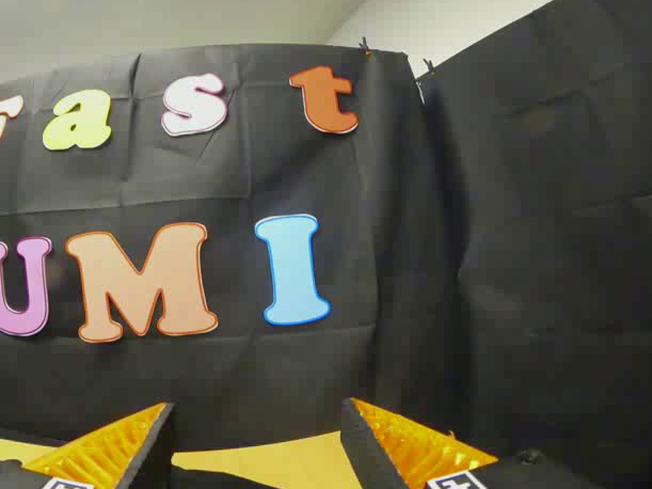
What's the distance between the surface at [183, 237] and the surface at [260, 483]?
Approx. 68.1 cm
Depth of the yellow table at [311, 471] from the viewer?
Approx. 56.0 cm
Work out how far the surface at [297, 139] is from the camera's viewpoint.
Approx. 100.5 cm
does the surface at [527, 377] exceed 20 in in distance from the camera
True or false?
True
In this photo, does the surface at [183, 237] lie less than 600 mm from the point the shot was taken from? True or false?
False
